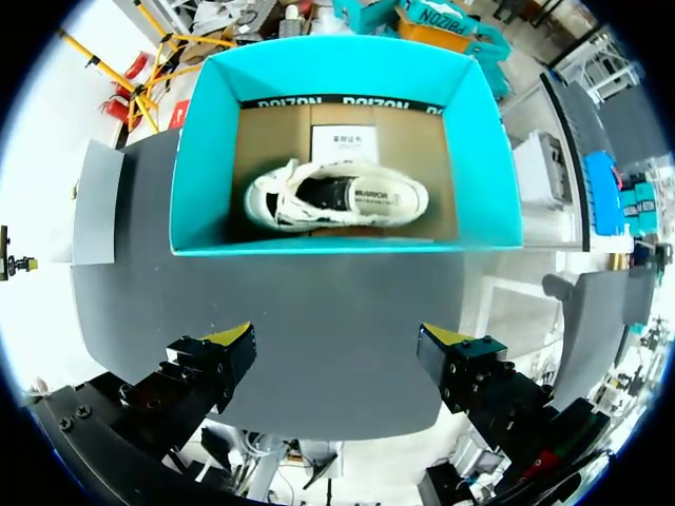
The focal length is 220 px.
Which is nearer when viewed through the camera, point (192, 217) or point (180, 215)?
point (180, 215)

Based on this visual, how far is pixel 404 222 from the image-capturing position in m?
0.292

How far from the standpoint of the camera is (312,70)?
0.256 metres

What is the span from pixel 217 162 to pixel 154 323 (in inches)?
14.76

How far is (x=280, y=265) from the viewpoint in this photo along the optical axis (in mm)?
350

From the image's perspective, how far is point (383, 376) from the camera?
1.160ft

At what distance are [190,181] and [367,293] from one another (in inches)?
12.00

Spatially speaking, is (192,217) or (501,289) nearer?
(192,217)

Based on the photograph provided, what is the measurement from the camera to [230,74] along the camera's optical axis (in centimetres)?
23.9

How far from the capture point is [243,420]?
1.156 ft

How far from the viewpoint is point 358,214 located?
246 millimetres

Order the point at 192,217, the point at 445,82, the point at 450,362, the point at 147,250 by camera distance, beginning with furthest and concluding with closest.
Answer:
1. the point at 147,250
2. the point at 445,82
3. the point at 192,217
4. the point at 450,362

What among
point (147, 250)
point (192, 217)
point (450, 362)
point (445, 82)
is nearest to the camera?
point (450, 362)

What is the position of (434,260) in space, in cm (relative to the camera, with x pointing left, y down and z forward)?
(-16.2, 1.9, 35.1)

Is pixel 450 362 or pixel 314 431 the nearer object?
pixel 450 362

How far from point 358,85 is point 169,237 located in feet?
1.452

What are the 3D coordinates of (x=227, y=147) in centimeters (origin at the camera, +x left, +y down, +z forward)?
(18.2, -16.9, 30.7)

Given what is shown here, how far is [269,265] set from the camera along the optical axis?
1.147ft

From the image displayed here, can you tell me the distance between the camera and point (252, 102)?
1.050ft

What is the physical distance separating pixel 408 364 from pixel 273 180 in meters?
0.375

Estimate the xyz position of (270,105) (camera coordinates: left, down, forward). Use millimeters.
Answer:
(123, -264, 334)

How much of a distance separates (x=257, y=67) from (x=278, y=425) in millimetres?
660

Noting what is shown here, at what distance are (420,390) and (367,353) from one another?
0.149 meters
